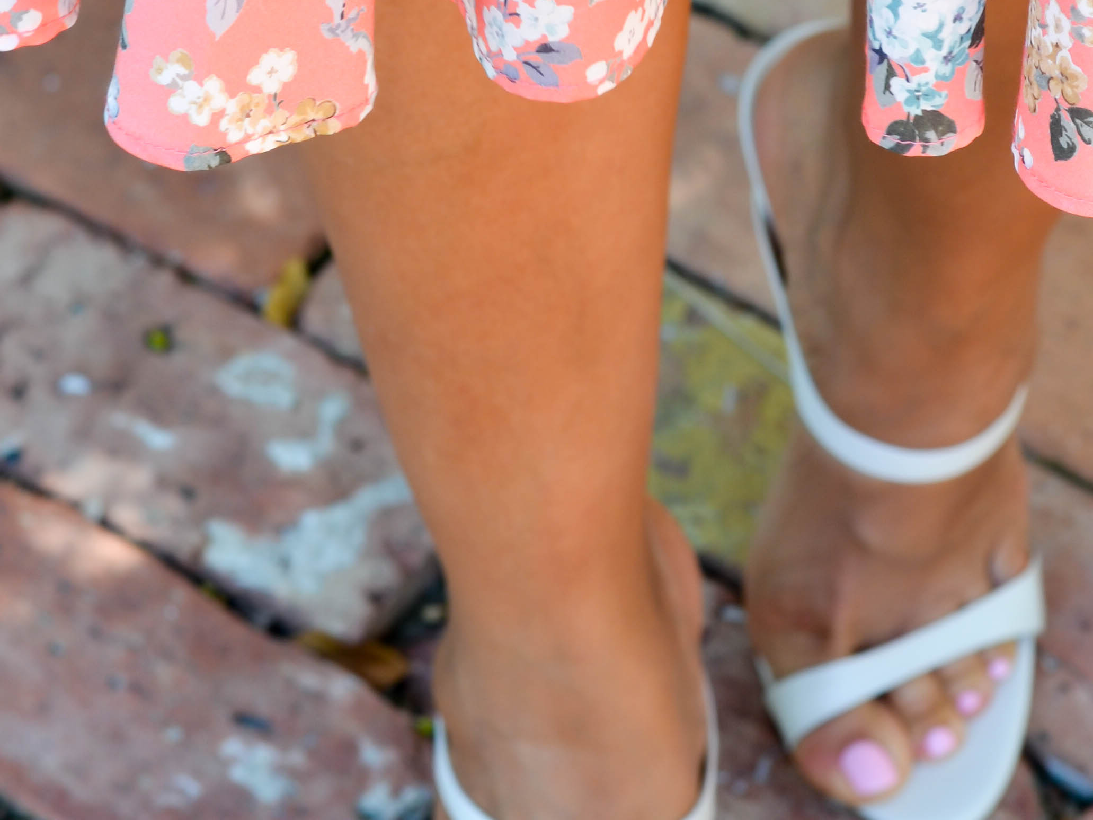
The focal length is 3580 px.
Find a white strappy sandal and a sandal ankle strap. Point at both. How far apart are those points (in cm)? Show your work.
White strappy sandal: at (926, 645), depth ~ 101.9 cm
Sandal ankle strap: at (801, 377), depth ~ 103.1 cm
Offset in the image plane ~ 8.4 cm
Depth offset = 103.1 - 101.9 = 1.2 cm
Distance = sqrt(offset in the image plane**2 + depth offset**2) = sqrt(8.4**2 + 1.2**2) = 8.5 cm
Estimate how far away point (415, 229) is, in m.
0.795
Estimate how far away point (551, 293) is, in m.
0.810
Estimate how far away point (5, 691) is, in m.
1.020
